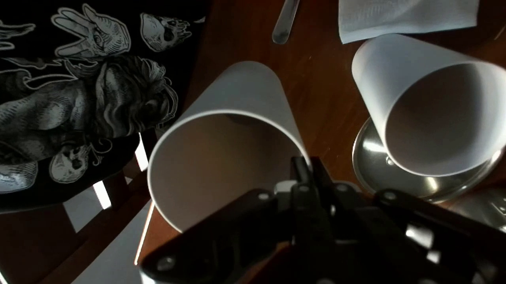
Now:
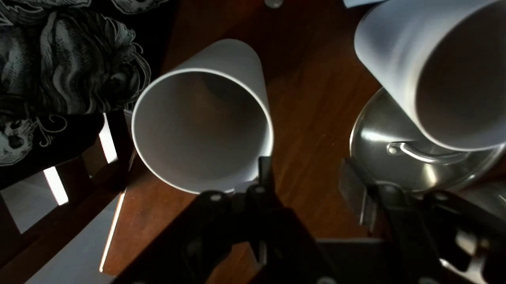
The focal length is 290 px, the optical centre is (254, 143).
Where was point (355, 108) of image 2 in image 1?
[356, 125]
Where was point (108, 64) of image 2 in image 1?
[144, 95]
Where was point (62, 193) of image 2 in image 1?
[106, 199]
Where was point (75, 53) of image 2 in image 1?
[120, 92]
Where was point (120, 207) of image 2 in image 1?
[152, 209]
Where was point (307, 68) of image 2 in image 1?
[312, 92]
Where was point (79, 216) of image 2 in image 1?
[120, 218]
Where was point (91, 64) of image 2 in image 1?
[131, 97]
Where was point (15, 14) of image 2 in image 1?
[79, 70]
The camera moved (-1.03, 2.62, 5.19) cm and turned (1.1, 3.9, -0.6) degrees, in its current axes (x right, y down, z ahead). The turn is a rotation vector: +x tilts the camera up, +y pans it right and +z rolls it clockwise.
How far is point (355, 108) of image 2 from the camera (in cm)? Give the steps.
In image 1: (356, 125)
Lens distortion: small
Corrected for the turn = (356, 125) rotated by (-1.1, -3.9, 0.6) degrees = (334, 132)
Shift in y = 132 − 108 = 24 px
Pixels from centre = 132 − 143 = -11 px
Depth = (focal length × move down − pixels from centre × move ahead) ÷ shift = (290 × 2.62 − (-11) × 5.19) ÷ 24 = (759.8 − (-57.09)) ÷ 24 = 816.89 ÷ 24 = 34.0 cm
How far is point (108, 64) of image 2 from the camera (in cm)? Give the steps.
In image 1: (144, 95)
Lens distortion: small
Corrected for the turn = (144, 95) rotated by (-1.1, -3.9, 0.6) degrees = (122, 98)
Shift in y = 98 − 64 = 34 px
Pixels from centre = 98 − 143 = -45 px
Depth = (focal length × move down − pixels from centre × move ahead) ÷ shift = (290 × 2.62 − (-45) × 5.19) ÷ 34 = (759.8 − (-233.55)) ÷ 34 = 993.35 ÷ 34 = 29.2 cm
